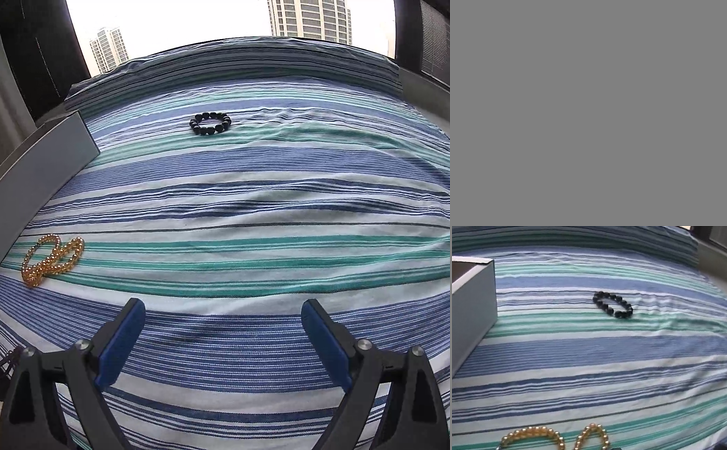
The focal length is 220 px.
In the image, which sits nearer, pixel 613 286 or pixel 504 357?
pixel 504 357

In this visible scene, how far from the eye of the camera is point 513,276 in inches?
17.15

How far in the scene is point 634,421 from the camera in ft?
0.80

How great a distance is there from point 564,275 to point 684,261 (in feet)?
1.91

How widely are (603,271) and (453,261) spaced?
0.36m

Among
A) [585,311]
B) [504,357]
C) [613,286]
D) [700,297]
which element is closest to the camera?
[504,357]

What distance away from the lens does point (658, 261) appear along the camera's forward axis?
725 mm

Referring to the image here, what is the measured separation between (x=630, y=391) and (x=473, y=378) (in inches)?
7.57

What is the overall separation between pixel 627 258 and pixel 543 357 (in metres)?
0.50

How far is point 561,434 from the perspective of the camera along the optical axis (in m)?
0.21

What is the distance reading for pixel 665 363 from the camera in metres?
0.33

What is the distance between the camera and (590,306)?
399 mm

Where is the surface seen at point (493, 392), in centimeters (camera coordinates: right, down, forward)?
(-10.5, 5.8, 22.5)

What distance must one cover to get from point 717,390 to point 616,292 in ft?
0.88

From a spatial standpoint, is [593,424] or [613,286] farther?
[613,286]

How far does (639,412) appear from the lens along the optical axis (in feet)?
0.83

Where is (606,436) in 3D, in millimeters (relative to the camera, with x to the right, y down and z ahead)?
(21, 98, 215)

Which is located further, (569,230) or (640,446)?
(569,230)

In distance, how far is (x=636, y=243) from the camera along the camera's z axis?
717 millimetres

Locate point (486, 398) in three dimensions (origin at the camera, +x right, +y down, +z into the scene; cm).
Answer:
(-11.0, 6.4, 21.7)

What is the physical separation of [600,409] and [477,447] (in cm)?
13.8

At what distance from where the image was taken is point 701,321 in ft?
1.54

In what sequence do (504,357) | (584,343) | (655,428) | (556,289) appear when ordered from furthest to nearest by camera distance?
(556,289) > (584,343) > (504,357) > (655,428)
